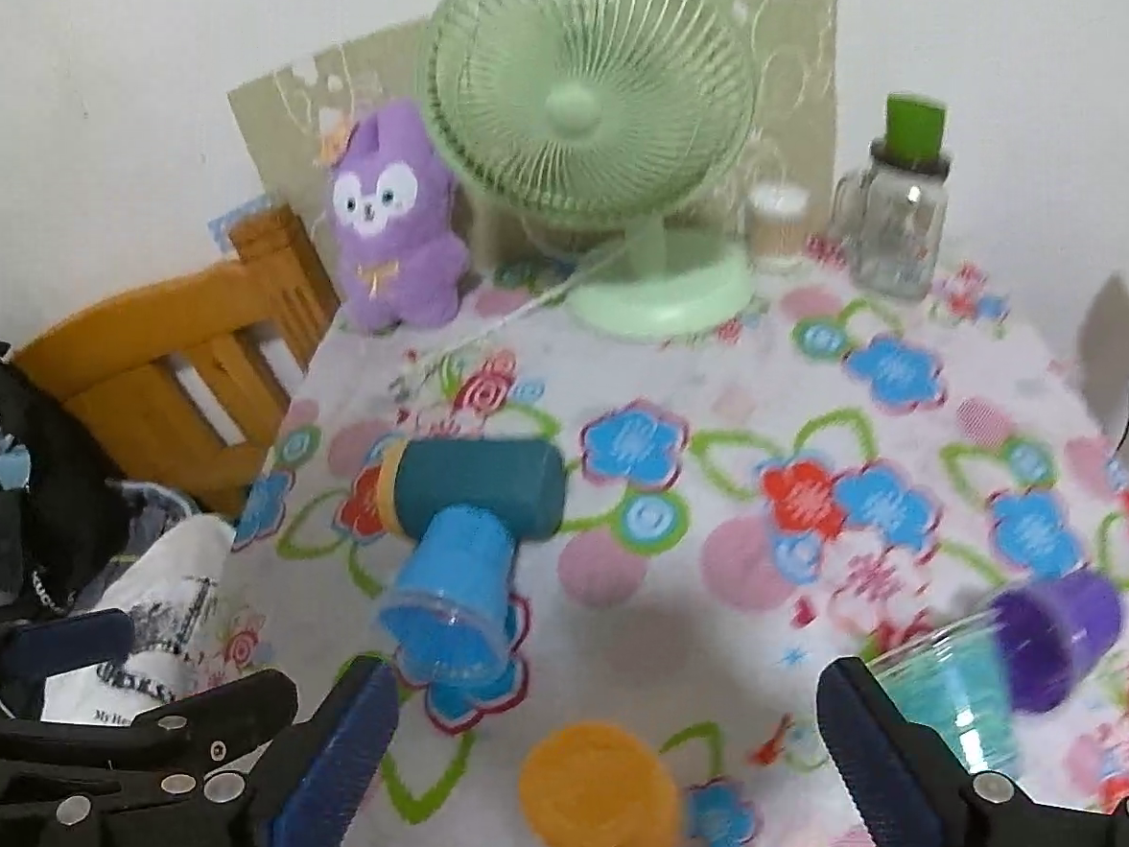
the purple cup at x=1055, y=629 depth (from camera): 0.213 m
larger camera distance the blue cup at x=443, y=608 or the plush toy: the plush toy
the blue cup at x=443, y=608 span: 0.101 m
